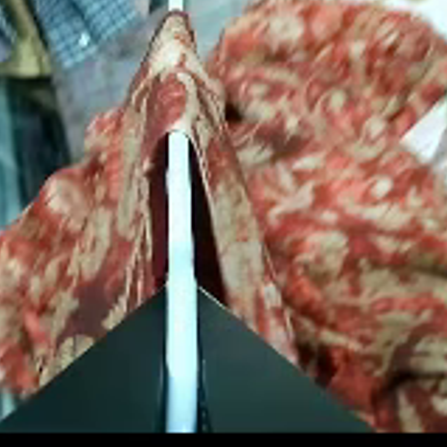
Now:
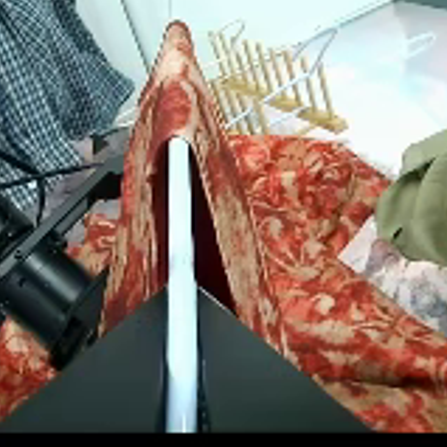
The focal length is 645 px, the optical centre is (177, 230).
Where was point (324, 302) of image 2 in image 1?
[381, 185]
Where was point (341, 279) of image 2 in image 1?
[402, 163]
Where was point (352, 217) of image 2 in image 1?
[423, 97]
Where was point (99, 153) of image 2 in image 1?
[155, 12]
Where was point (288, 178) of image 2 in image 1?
[356, 49]
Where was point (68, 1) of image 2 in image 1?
out of view
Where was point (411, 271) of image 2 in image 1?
out of view
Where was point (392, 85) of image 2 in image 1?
out of view
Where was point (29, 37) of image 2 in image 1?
out of view
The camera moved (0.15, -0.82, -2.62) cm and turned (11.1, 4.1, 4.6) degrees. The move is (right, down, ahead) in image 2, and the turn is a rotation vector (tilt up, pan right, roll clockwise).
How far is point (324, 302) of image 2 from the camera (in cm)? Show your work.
Match in image 1: (381, 185)
Lens distortion: small
With the camera's turn undone = (381, 185) rotated by (-11.1, -4.1, -4.6) degrees = (333, 296)
Shift in x = 333 - 324 = 9 px, too small to triangulate
Depth by eye ≈ 61.0 cm
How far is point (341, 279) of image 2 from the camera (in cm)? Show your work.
Match in image 1: (402, 163)
Lens distortion: small
With the camera's turn undone = (402, 163) rotated by (-11.1, -4.1, -4.6) degrees = (350, 273)
Shift in x = 350 - 341 = 9 px, too small to triangulate
Depth by eye ≈ 64.3 cm
